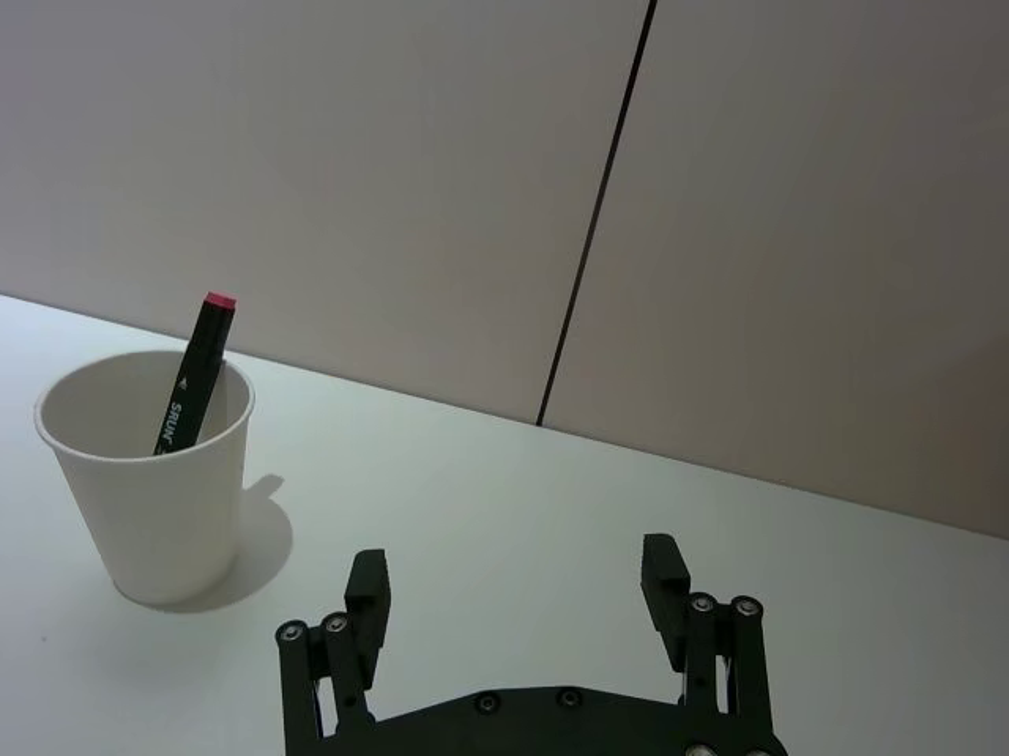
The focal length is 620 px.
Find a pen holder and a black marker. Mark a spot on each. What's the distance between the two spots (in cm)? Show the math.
Pen holder: at (160, 512), depth: about 28.5 cm
Black marker: at (205, 353), depth: about 31.0 cm
Offset across the image: about 7.5 cm
Depth offset = 31.0 - 28.5 = 2.5 cm
Straight-line distance = sqrt(offset across the image^2 + depth offset^2) = sqrt(7.5^2 + 2.5^2) = 7.9 cm
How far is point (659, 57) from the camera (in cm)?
36.5
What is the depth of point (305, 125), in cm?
42.0
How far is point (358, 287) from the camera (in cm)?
48.3
